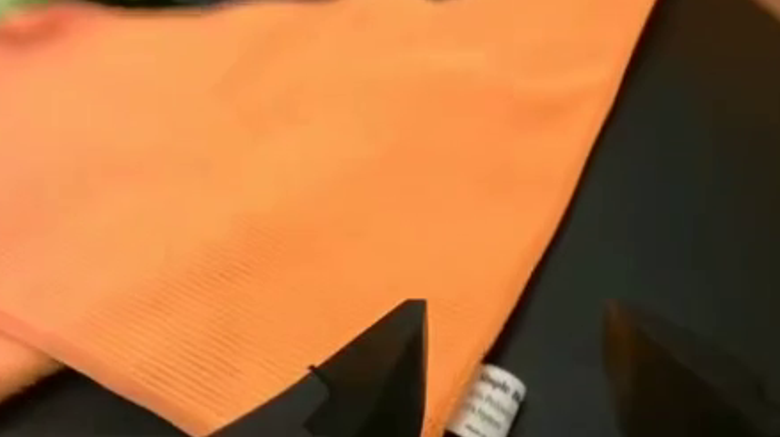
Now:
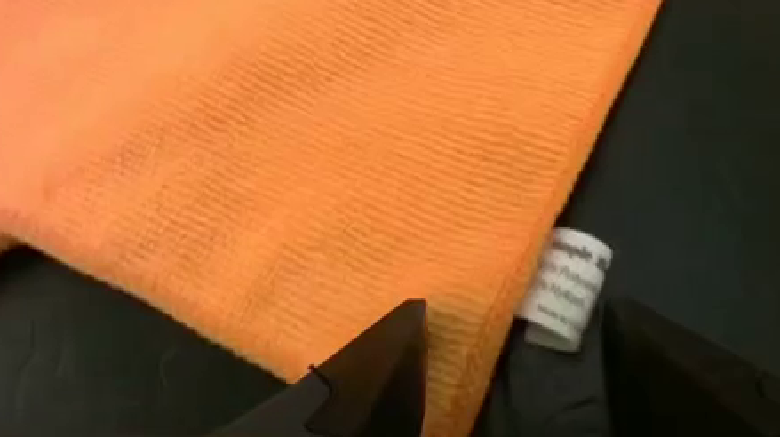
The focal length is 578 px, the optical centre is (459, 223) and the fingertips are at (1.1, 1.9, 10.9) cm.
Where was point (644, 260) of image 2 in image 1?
[553, 396]
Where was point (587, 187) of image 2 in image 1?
[511, 335]
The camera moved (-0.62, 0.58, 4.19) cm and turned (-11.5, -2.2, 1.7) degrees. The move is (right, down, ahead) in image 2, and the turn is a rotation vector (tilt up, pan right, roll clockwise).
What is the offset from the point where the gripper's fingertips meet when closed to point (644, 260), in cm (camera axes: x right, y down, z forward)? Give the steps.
In image 1: (553, 396)
Lens distortion: small
Without the rotation = (553, 396) rotated by (11.5, 2.2, -1.7) degrees = (575, 273)
Shift in x = 575 - 644 = -69 px
Pixels from centre = 575 - 459 = 116 px
Depth = (focal length * move right - pixels from centre * move ahead) / shift = (578 * (-0.62) - 116 * 4.19) / (-69) = (-358.36 - 486.04) / (-69) = -844.4 / (-69) = 12.2 cm
Right of the camera = (x - centre x) * depth / focal length = (644 - 459) * 12.2 / 578 = 3.9 cm
Down from the camera = (y - centre y) * depth / focal length = (260 - 223) * 12.2 / 578 = 0.8 cm
From the fingertips = (right, down, depth) - fingertips = (3.9, 0.8, 12.2) - (1.1, 1.9, 10.9) = (2.8, -1.1, 1.3) cm
Between the fingers? no
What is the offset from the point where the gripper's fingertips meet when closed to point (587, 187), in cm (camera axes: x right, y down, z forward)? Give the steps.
In image 1: (511, 335)
Lens distortion: small
Without the rotation = (511, 335) rotated by (11.5, 2.2, -1.7) degrees = (534, 216)
Shift in x = 534 - 587 = -53 px
Pixels from centre = 534 - 459 = 75 px
Depth = (focal length * move right - pixels from centre * move ahead) / shift = (578 * (-0.62) - 75 * 4.19) / (-53) = (-358.36 - 314.25) / (-53) = -672.61 / (-53) = 12.7 cm
Right of the camera = (x - centre x) * depth / focal length = (587 - 459) * 12.7 / 578 = 2.8 cm
Down from the camera = (y - centre y) * depth / focal length = (187 - 223) * 12.7 / 578 = -0.8 cm
From the fingertips = (right, down, depth) - fingertips = (2.8, -0.8, 12.7) - (1.1, 1.9, 10.9) = (1.7, -2.7, 1.8) cm
Between the fingers? no
